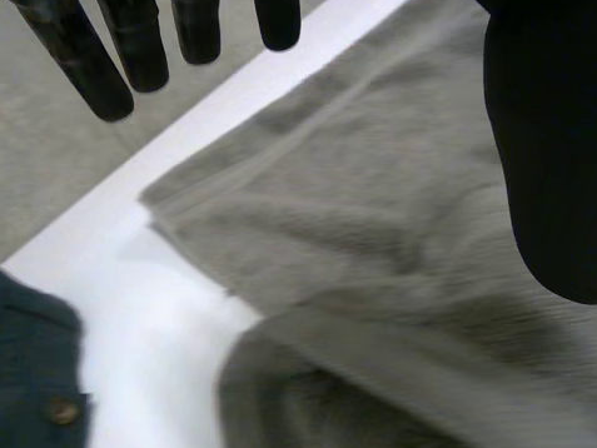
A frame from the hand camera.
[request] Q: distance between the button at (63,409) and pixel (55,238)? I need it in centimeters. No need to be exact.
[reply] 27
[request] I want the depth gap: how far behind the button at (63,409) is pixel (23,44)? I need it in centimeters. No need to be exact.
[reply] 29
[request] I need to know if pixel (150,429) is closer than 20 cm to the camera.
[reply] No
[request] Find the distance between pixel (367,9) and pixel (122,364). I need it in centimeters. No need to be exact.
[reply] 56
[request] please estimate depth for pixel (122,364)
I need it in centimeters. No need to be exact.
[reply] 32
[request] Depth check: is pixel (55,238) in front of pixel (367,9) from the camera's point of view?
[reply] Yes
